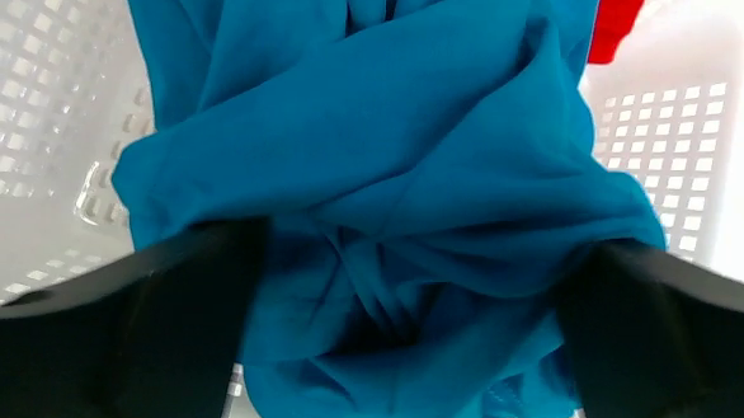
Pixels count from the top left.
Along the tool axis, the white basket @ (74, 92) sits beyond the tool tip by 9.4 centimetres.
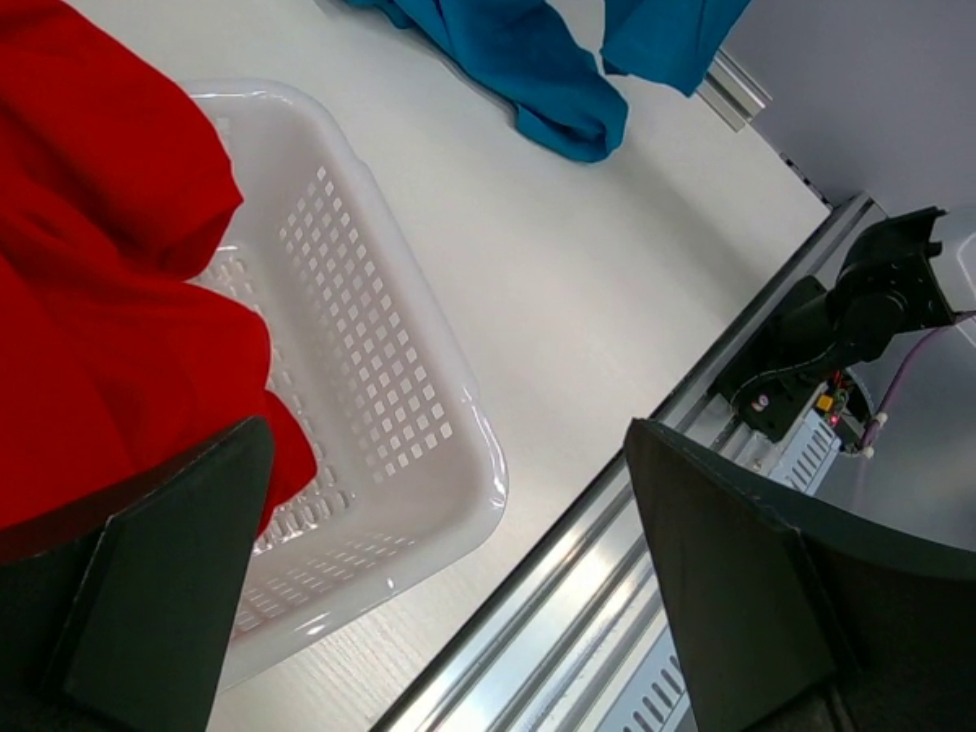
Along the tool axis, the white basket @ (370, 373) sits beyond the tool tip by 13.1 centimetres.
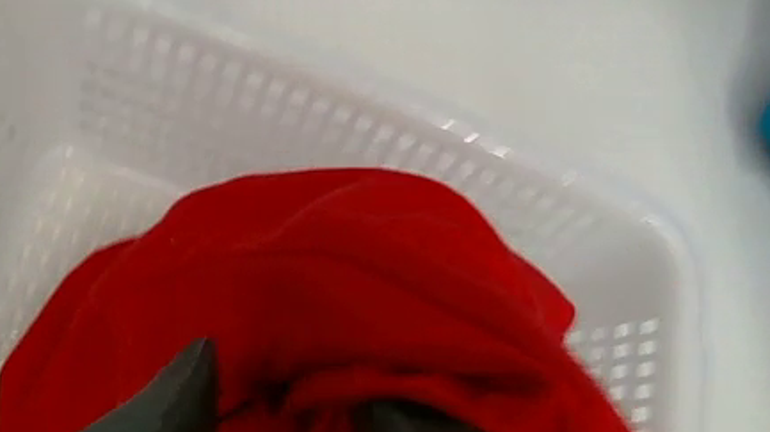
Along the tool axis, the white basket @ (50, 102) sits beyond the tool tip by 19.5 centimetres.
